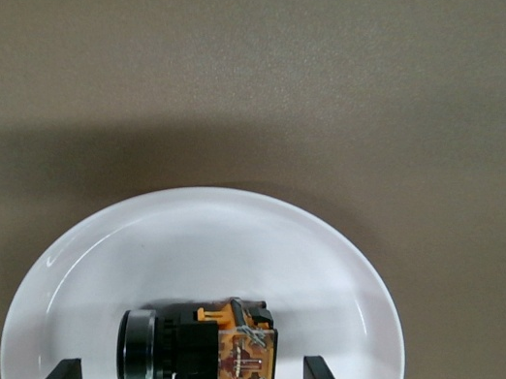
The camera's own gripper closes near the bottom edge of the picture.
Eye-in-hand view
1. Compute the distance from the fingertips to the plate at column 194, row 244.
5.2 cm
